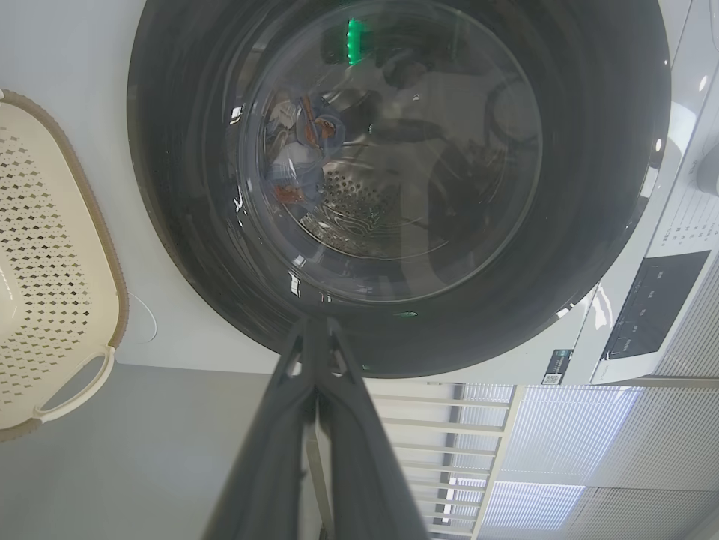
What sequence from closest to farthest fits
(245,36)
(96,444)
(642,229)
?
(245,36)
(642,229)
(96,444)

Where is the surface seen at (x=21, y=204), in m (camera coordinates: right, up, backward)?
(-0.380, 0.074, -0.369)

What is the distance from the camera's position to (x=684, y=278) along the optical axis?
402 mm

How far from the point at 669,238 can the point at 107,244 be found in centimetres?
59.9

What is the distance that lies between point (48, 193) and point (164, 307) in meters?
0.191

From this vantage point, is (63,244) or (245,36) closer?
(245,36)

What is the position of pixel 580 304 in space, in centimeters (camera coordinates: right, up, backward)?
(24.0, -3.7, -41.8)

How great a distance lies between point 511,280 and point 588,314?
11.6 centimetres

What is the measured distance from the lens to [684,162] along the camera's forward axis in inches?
13.06

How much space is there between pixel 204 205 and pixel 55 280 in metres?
0.242

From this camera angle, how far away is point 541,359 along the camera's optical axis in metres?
0.467

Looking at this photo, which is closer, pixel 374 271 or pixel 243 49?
pixel 243 49

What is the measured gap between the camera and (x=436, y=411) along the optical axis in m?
1.745

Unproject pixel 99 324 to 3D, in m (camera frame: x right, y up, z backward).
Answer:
(-0.319, -0.068, -0.422)

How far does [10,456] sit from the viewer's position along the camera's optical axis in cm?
39.3

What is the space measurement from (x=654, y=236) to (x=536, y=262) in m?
0.120

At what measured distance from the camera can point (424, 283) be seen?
1.412 ft

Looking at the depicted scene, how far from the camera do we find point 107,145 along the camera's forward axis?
14.10 inches

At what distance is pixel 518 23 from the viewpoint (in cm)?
28.0

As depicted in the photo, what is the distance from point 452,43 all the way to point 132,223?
384 millimetres

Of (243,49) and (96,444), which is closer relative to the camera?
(243,49)

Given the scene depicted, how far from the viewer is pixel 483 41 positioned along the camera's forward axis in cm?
29.8

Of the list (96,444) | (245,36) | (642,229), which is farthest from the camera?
(96,444)
